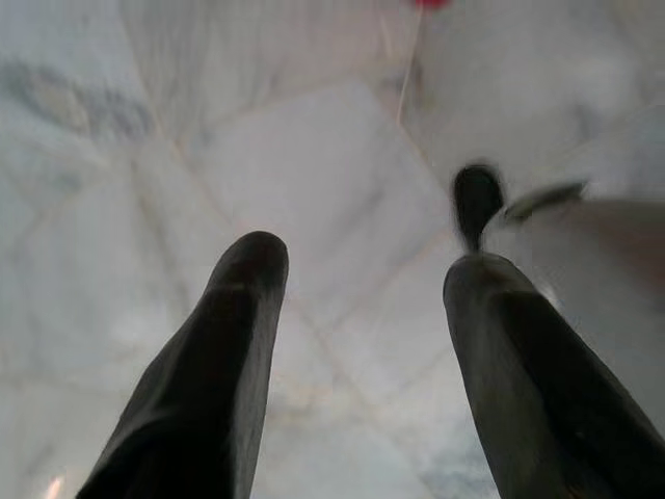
For the spot at column 209, row 169 and the spot at column 201, row 307, whose distance to the camera is larger? the spot at column 209, row 169
Is the spot at column 34, row 131 at a shallower depth than the spot at column 193, row 325? no
How much distance lies between the spot at column 34, row 131 and the spot at column 273, row 139, point to point? approx. 39.2 cm
For this image, determine the depth of the spot at column 326, row 297. approx. 64.9 cm
Looking at this photo, what's the depth of the spot at column 273, row 139? approx. 62.7 cm
